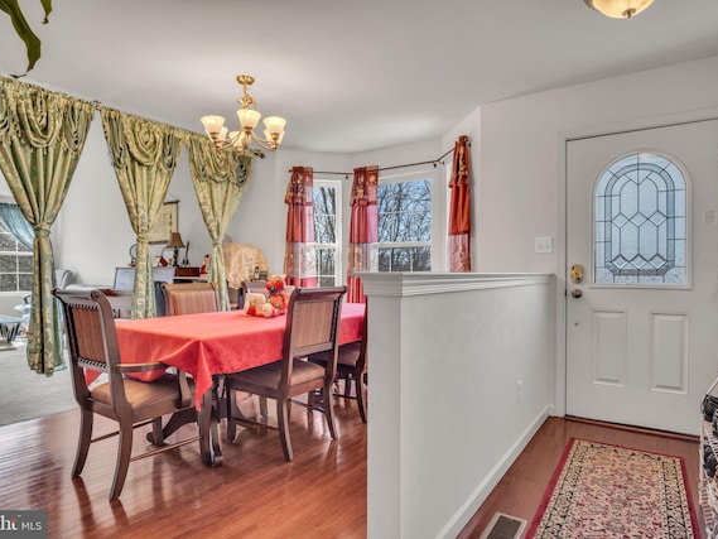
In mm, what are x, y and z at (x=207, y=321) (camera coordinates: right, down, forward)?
(-924, 316, 2718)

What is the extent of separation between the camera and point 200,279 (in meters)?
4.99

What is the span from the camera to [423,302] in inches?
59.0

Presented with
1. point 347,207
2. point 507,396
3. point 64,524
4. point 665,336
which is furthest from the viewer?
point 347,207

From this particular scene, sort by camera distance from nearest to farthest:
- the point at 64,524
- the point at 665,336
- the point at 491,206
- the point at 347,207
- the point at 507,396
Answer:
the point at 64,524, the point at 507,396, the point at 665,336, the point at 491,206, the point at 347,207

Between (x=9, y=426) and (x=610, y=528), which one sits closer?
(x=610, y=528)

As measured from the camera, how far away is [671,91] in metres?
2.88

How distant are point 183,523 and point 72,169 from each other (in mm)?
2875

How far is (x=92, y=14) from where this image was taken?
7.74 feet

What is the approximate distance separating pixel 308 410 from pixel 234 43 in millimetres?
2483

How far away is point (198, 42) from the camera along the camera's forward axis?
2641mm

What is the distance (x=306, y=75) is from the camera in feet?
10.3

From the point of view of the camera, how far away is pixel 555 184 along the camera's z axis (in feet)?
10.7

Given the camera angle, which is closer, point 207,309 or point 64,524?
point 64,524

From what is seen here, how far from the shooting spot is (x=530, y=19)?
7.92 feet

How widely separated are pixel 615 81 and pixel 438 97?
1241mm

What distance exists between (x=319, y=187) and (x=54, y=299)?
9.41ft

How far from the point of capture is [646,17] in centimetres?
237

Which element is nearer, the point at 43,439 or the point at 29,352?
the point at 43,439

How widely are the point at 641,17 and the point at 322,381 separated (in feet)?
8.87

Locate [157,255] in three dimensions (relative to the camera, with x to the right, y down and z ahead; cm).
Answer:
(-275, -19, 608)

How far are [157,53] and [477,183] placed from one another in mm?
2549

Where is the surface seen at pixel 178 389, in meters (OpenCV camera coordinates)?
(-0.91, 0.60, 2.25)
